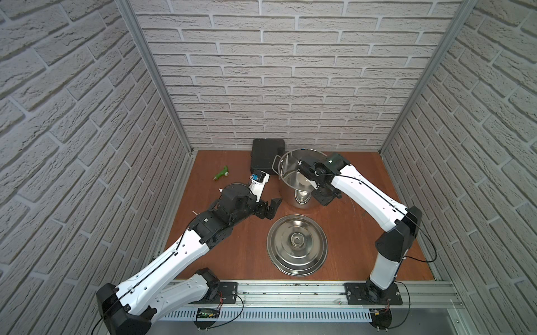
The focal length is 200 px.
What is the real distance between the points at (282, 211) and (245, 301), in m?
0.39
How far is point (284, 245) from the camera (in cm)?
86.3
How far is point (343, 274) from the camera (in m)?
0.81
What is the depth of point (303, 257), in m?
0.82
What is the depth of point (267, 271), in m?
0.81
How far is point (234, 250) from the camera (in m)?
0.87
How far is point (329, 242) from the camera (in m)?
0.88
